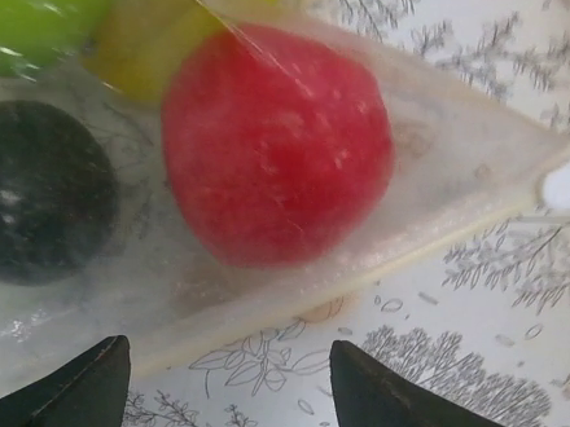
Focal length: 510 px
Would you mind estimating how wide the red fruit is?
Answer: 64 millimetres
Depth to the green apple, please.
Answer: 120 millimetres
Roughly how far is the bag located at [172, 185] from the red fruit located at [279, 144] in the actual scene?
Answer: 37 millimetres
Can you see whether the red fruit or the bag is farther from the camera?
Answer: the bag
